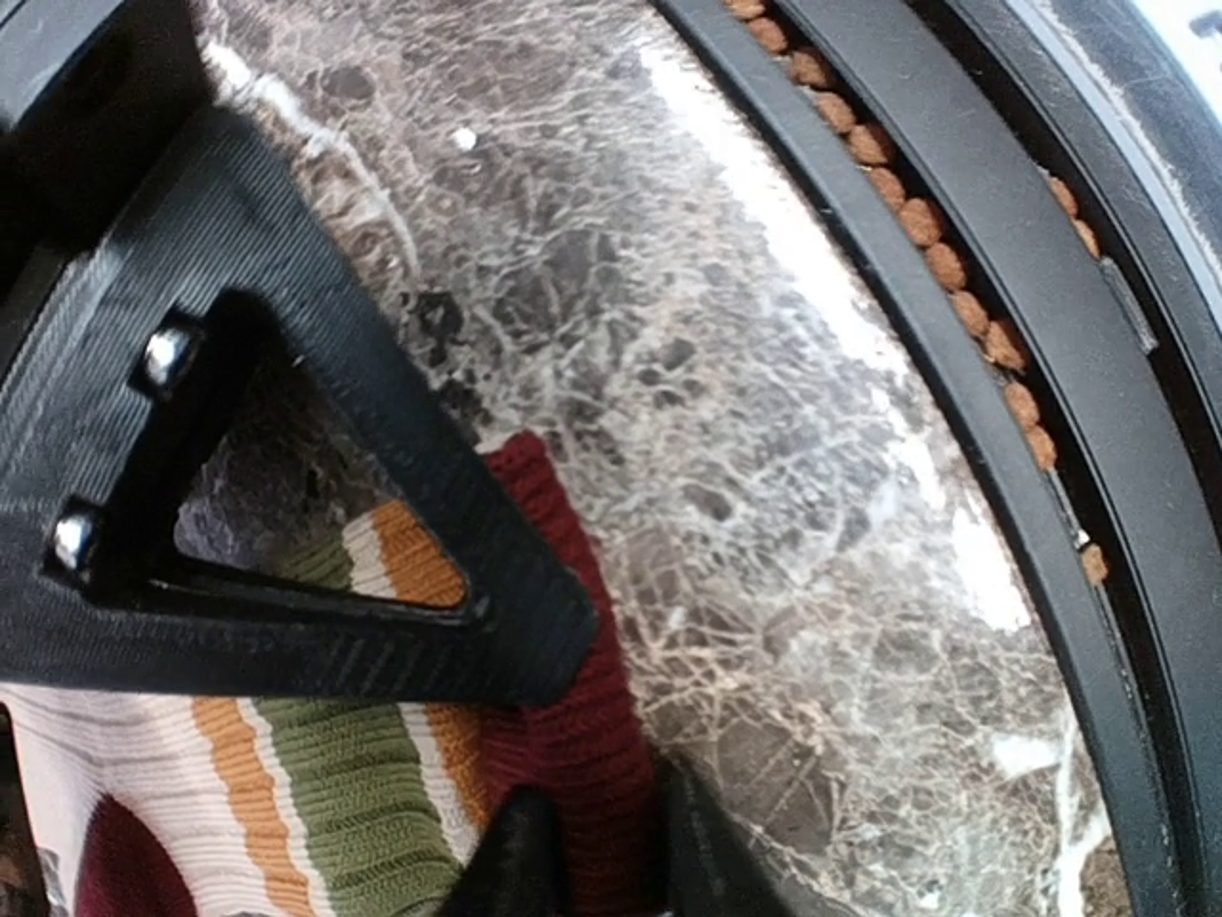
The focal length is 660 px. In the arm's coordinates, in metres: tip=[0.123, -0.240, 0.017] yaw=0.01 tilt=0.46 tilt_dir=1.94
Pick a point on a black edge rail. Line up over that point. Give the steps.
Black edge rail: at (1083, 635)
Spot straight below the gripper: (611, 808)
Offset right in the picture ~ 0.079 m
Offset up in the picture ~ 0.023 m
Picture right, in the arm's axes = (cos(yaw), sin(yaw)) = (cos(0.01), sin(0.01)) = (1.000, 0.010)
Picture up, in the arm's axes = (-sin(yaw), cos(yaw)) = (-0.010, 1.000)
Move = offset right * picture right + offset up * picture up = 0.079 * (1.000, 0.010) + 0.023 * (-0.010, 1.000) = (0.079, 0.024) m
New position = tip + move = (0.123, -0.240) + (0.079, 0.024) = (0.202, -0.216) m
Distance to move = sqrt(0.079**2 + 0.024**2) = 0.083 m
Lined up before the move (within 0.02 m)? 0.083 >= 0.02, so no
